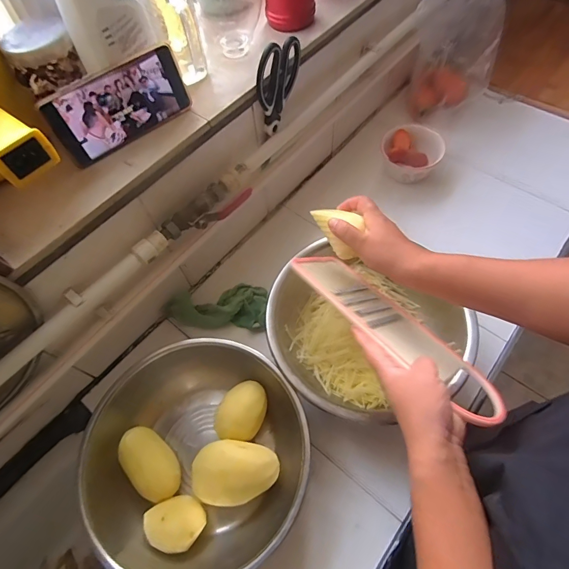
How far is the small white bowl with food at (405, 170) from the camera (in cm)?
69.8
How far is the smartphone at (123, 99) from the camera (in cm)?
42.3
